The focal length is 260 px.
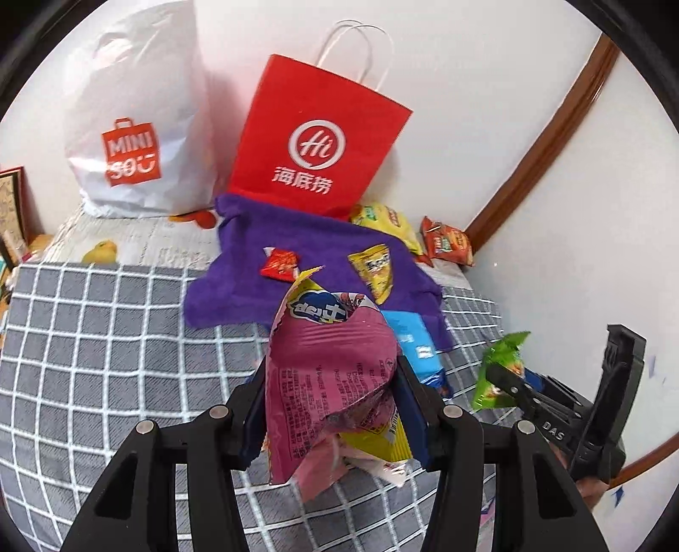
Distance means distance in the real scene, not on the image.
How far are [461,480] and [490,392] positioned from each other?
202 millimetres

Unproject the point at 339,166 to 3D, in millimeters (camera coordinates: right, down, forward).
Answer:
(8, -207, 385)

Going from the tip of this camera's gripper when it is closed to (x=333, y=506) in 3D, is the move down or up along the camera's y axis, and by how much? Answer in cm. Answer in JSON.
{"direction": "down", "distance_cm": 16.1}

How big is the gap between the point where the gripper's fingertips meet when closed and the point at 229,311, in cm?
17.2

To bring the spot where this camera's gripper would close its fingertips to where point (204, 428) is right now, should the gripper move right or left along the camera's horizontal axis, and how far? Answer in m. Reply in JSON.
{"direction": "left", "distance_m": 0.038}

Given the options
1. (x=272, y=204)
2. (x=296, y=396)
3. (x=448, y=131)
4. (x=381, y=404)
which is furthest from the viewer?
(x=448, y=131)

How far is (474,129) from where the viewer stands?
45.5cm

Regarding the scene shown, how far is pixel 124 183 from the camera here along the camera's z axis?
0.249 metres

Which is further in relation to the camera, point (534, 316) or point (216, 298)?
point (534, 316)

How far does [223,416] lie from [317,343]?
0.148 feet

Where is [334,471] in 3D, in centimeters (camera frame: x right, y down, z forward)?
(0.0, 15.7, 19.6)

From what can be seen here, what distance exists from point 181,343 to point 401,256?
1.337ft

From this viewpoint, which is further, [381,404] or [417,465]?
[417,465]

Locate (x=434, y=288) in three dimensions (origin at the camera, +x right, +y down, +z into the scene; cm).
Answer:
(17.3, -1.1, 42.9)

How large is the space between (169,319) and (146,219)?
196mm

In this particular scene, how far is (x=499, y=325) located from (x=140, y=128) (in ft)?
2.707

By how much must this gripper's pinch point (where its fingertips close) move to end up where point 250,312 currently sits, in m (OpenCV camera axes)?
(-0.089, -0.017, 0.137)

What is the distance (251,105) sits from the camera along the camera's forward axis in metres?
0.276

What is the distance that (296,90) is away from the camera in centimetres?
27.2

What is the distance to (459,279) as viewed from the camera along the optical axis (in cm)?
62.6

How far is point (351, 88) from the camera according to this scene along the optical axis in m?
0.282

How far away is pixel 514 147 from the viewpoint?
49.9 cm

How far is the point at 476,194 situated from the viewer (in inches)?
24.78

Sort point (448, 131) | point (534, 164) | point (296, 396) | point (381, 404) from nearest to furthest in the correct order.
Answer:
point (296, 396) < point (381, 404) < point (448, 131) < point (534, 164)

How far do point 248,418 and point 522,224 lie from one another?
2.658ft

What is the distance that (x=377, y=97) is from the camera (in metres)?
0.298

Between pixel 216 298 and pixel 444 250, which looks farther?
pixel 444 250
